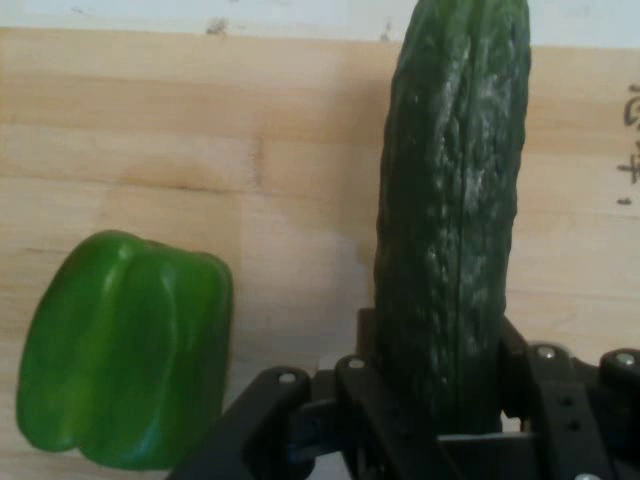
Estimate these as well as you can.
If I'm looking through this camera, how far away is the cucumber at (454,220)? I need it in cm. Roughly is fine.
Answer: 15
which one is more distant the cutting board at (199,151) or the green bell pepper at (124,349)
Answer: cutting board
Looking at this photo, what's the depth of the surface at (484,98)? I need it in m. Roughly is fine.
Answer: 0.14
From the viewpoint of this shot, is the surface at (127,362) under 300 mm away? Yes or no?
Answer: Yes
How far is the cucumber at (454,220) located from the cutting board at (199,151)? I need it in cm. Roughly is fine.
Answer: 15
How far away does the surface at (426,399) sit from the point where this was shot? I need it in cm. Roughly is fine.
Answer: 15
